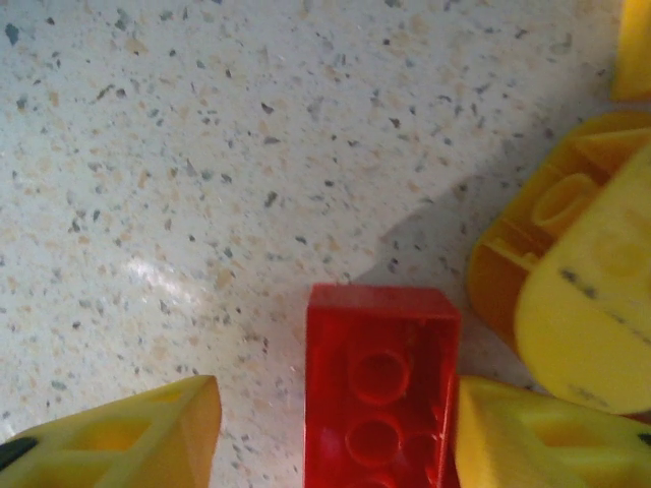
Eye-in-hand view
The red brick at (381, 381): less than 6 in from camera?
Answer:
Yes
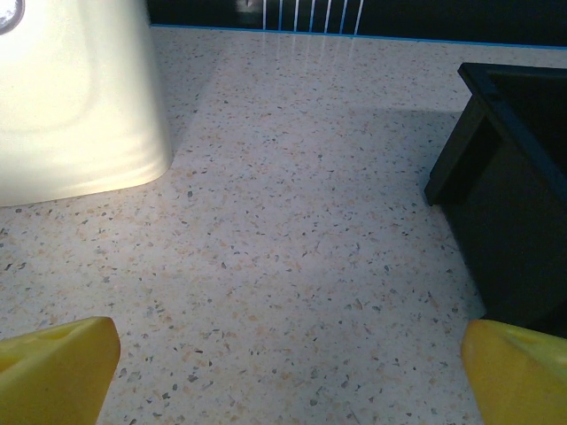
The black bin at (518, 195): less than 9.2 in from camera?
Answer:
Yes
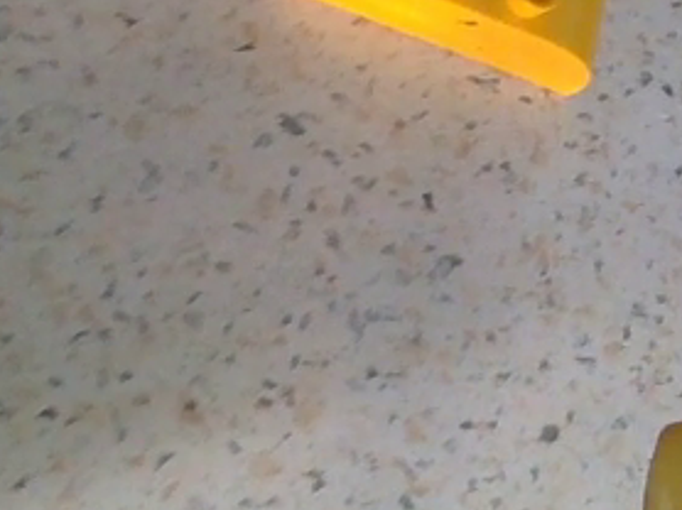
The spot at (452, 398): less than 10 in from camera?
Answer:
Yes
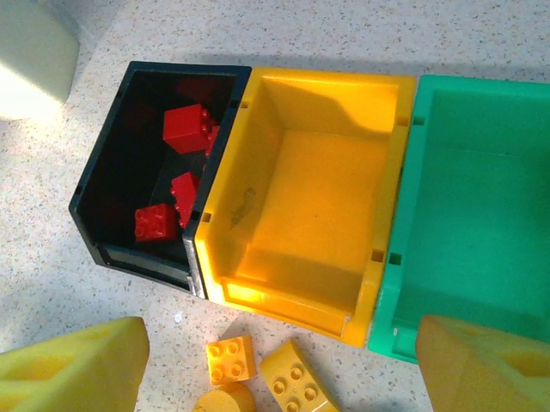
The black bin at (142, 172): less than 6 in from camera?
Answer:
No
